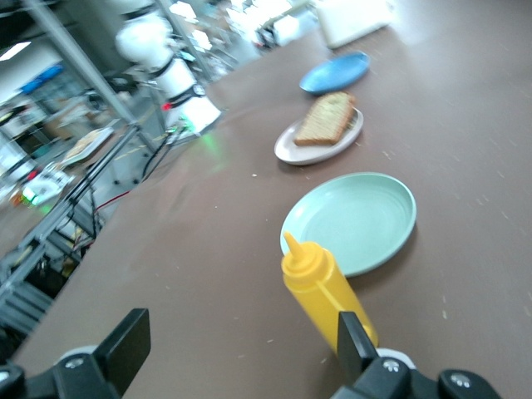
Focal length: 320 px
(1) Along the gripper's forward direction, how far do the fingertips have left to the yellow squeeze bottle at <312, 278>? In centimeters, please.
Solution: 8.5 cm
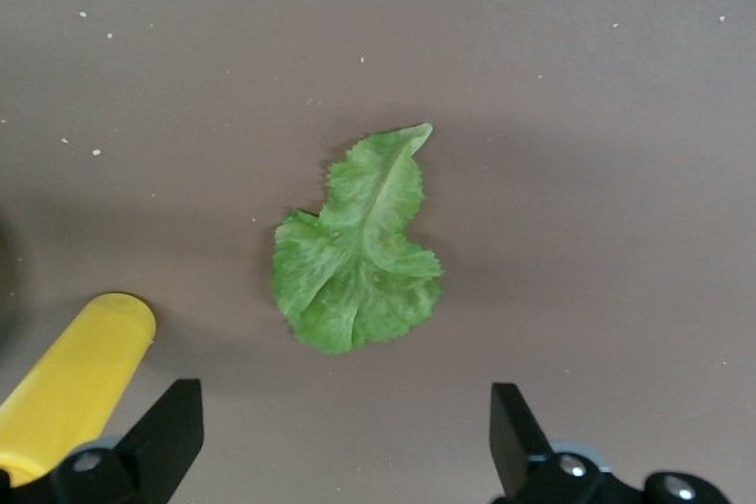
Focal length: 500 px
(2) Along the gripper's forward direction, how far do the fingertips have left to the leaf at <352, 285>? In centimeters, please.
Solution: 16.4 cm
